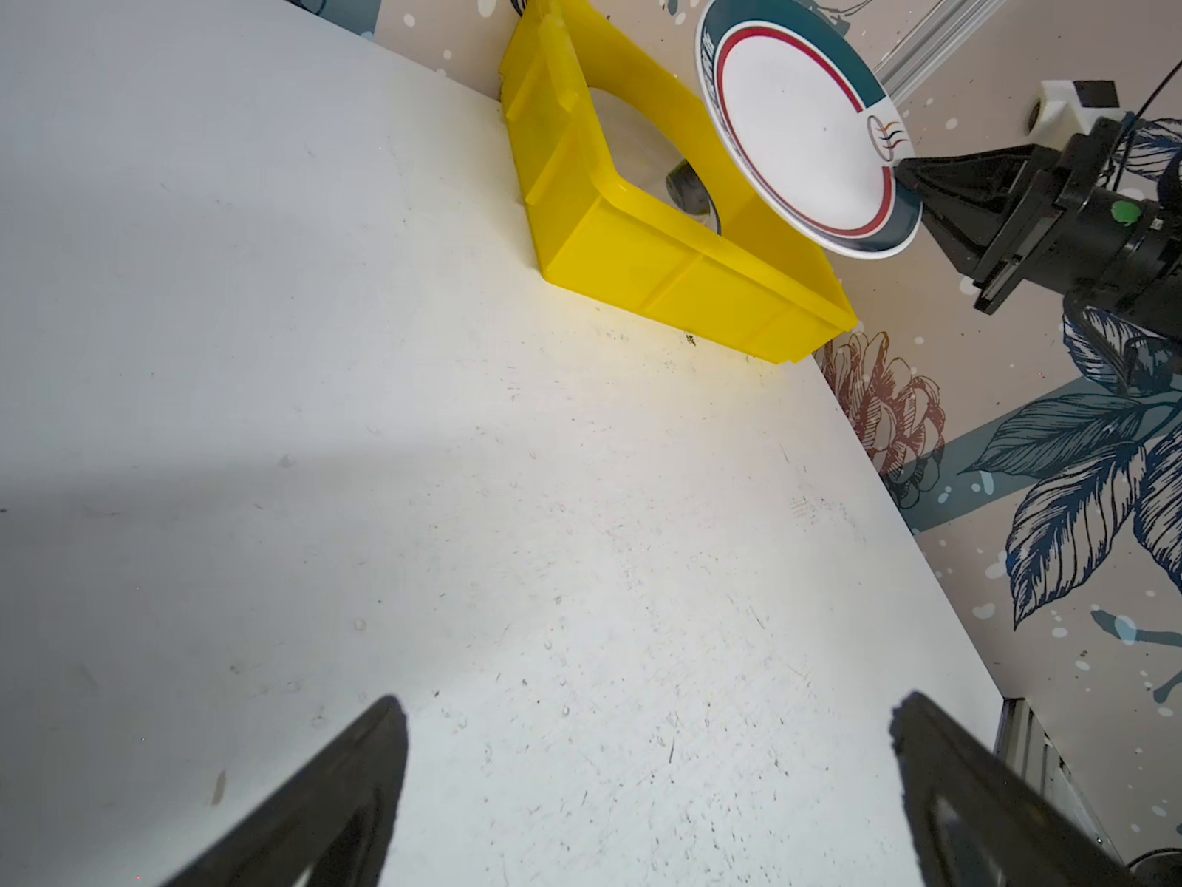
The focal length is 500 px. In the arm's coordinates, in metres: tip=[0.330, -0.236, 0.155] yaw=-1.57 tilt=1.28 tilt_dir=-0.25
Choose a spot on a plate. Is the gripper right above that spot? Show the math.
Plate: pixel (807, 121)
Going straight down, the gripper lands at: (387, 806)
Error right in the image ≈ 0.092 m
Error up in the image ≈ 0.332 m
Image right, in the arm's axes = (cos(yaw), sin(yaw)) = (cos(-1.57), sin(-1.57)) = (0.001, -1.000)
Image up, in the arm's axes = (-sin(yaw), cos(yaw)) = (1.000, 0.001)
Move = error right * image right + error up * image up = 0.092 * (0.001, -1.000) + 0.332 * (1.000, 0.001) = (0.332, -0.092) m
New position = tip + move = (0.330, -0.236) + (0.332, -0.092) = (0.662, -0.328) m
Distance to move = sqrt(0.332^2 + (-0.092)^2) = 0.345 m
Lined up (within 0.02 m)? 0.345 >= 0.02, so no
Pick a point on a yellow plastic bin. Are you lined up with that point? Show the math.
Yellow plastic bin: pixel (747, 287)
Going straight down, the gripper lands at: (387, 806)
Error right in the image ≈ 0.166 m
Error up in the image ≈ 0.356 m
Image right, in the arm's axes = (cos(yaw), sin(yaw)) = (cos(-1.57), sin(-1.57)) = (0.001, -1.000)
Image up, in the arm's axes = (-sin(yaw), cos(yaw)) = (1.000, 0.001)
Move = error right * image right + error up * image up = 0.166 * (0.001, -1.000) + 0.356 * (1.000, 0.001) = (0.356, -0.166) m
New position = tip + move = (0.330, -0.236) + (0.356, -0.166) = (0.686, -0.402) m
Distance to move = sqrt(0.356^2 + (-0.166)^2) = 0.393 m
Lined up (within 0.02 m)? 0.393 >= 0.02, so no
